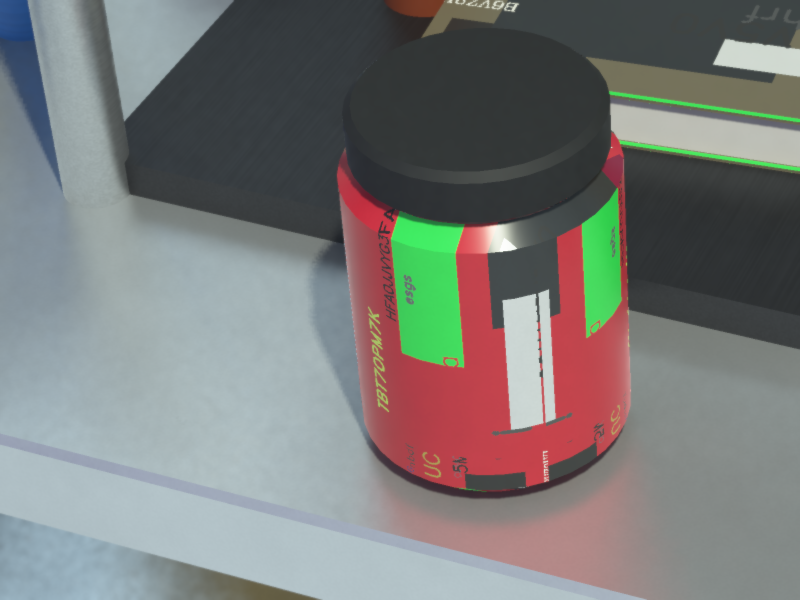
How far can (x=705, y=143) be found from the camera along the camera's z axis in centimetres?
78.6

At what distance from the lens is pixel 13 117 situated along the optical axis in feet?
2.786

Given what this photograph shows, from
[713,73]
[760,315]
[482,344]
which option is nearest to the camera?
[482,344]

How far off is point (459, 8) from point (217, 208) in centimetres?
9.5

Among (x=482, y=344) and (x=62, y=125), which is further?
(x=62, y=125)

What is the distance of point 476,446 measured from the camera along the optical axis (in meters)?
0.686

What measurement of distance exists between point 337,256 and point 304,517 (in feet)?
0.345

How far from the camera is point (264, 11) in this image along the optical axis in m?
0.864

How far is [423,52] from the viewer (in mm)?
679

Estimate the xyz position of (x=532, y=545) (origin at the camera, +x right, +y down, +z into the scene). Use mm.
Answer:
(32, 60, 687)

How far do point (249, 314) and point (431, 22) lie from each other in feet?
0.370

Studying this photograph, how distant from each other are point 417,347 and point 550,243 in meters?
0.044

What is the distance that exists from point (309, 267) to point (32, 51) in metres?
0.149

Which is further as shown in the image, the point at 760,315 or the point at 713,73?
the point at 713,73

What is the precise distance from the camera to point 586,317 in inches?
26.46

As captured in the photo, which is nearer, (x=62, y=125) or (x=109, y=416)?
(x=109, y=416)

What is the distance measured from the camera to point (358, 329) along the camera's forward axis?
69.2 centimetres

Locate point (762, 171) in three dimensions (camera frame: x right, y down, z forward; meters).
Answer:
(0.101, -0.036, 0.780)

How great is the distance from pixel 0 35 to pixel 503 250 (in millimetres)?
288

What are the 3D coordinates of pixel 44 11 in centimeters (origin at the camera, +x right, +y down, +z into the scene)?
(-9.7, -7.9, 76.9)

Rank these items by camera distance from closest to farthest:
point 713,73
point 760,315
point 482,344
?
point 482,344
point 760,315
point 713,73

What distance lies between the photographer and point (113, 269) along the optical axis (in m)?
0.786

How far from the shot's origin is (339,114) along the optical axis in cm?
81.7
